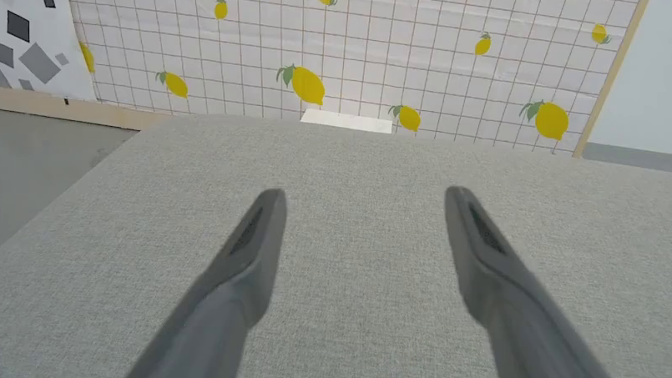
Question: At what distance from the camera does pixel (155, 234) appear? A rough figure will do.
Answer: 33 centimeters

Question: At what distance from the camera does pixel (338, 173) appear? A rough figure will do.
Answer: 41 centimeters

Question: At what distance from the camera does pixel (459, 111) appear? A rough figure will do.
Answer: 97 centimeters

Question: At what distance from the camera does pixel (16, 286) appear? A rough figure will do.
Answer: 29 centimeters

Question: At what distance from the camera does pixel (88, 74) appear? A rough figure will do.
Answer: 106 centimeters

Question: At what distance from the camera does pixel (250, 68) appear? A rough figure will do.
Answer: 99 centimeters

